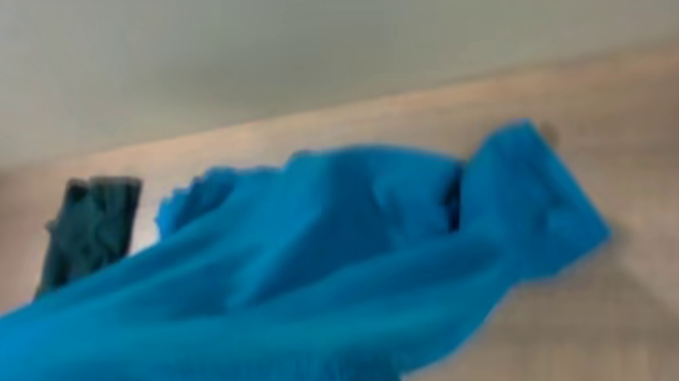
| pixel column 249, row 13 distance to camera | 56.7 cm |
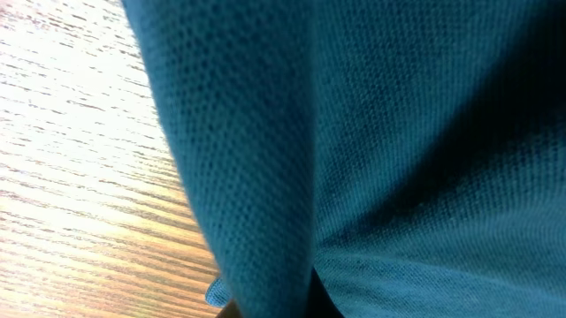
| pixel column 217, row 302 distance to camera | 11.8 cm |
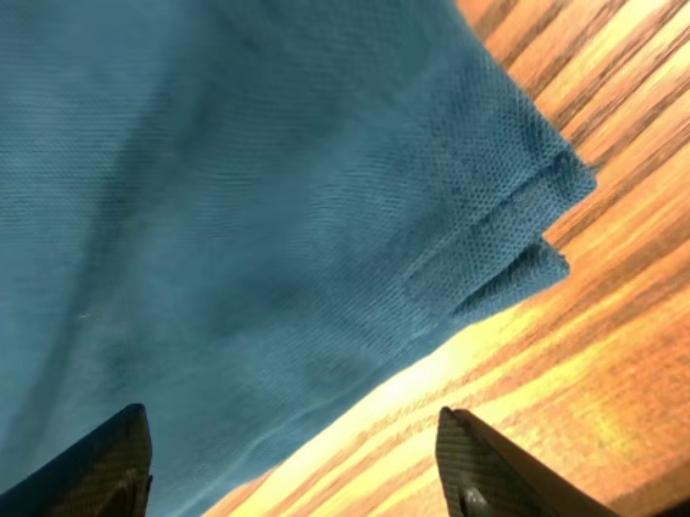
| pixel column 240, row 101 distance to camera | 8.6 cm |
